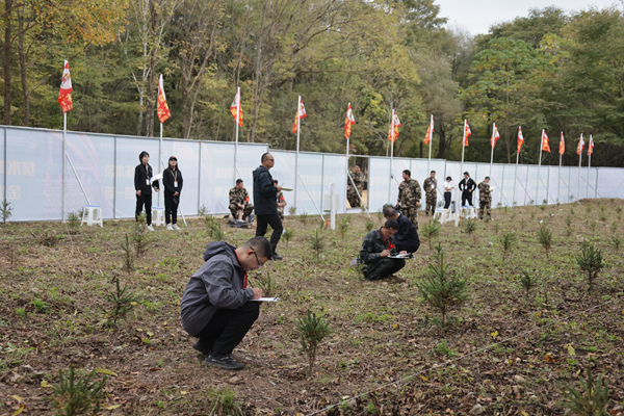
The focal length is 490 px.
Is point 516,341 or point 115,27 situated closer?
point 516,341

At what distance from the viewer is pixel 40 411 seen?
3.42 metres

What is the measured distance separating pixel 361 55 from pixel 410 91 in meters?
9.18

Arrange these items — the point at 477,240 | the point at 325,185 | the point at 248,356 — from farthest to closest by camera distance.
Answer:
the point at 325,185 → the point at 477,240 → the point at 248,356

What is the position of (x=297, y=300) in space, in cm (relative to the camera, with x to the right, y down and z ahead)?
(-19, 127, 684)

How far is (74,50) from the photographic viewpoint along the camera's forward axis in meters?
22.5

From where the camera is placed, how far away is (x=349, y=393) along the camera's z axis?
3949 millimetres

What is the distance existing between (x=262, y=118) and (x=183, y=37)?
6207 millimetres

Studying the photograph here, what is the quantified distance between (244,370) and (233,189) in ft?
34.5

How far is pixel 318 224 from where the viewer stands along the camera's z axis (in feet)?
54.4

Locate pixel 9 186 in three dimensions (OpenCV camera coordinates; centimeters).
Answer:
(-760, -54, 1244)

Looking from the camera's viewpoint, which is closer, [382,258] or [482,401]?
[482,401]

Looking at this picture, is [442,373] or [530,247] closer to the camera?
[442,373]

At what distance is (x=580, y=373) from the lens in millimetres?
4074

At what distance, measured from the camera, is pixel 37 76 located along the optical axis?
75.9ft

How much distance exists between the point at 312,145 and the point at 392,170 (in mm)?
12850

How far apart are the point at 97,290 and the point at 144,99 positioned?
23035mm

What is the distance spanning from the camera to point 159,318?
5.80 metres

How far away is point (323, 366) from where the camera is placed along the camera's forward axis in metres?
4.55

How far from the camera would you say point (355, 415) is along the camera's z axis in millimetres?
3607

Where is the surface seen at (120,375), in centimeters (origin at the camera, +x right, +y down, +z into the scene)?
(-160, 140, 412)

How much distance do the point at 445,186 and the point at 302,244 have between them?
437 inches

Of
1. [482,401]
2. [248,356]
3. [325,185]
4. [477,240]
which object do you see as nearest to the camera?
[482,401]
